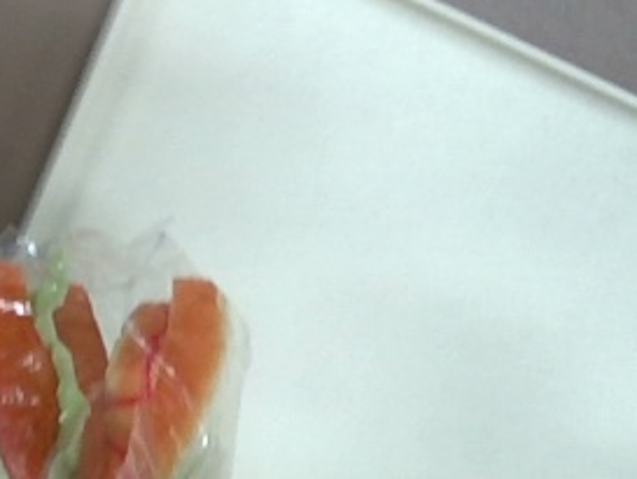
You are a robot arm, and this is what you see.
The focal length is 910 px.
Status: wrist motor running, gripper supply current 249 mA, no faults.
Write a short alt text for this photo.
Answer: A plastic-wrapped sandwich on a white tray.
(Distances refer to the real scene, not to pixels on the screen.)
Straight-line distance, the spot at pixel (544,339) to the spot at pixel (612,325)? Tell me briefly.
Answer: 2.5 cm
Estimate, in the real 3D scene, the distance from the spot at pixel (372,375) to the sandwich at (94,412). Tell me briefly.
Answer: Somewhere around 20.2 cm.
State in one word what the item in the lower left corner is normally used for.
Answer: Eating
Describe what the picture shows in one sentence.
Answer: What looks like a sandwich in clear plastic wrapping sits at the lower left of a white, tray-like surface, with a brownish-grey surface visible beyond its edges.
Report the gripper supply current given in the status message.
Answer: The gripper supply current is 249 mA.
Which is nearer to the camera, would you say: the spot at pixel (612,325) or the sandwich at (94,412)? Answer in a sentence.
Answer: The nearer one is the sandwich at (94,412).
